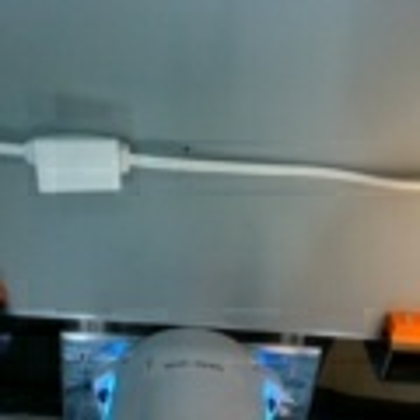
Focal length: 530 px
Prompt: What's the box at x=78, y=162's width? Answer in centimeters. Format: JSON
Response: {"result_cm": 3.0}

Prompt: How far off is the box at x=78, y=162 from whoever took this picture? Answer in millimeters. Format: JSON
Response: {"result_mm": 293}

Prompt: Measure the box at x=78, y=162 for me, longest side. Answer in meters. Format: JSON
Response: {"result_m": 0.052}

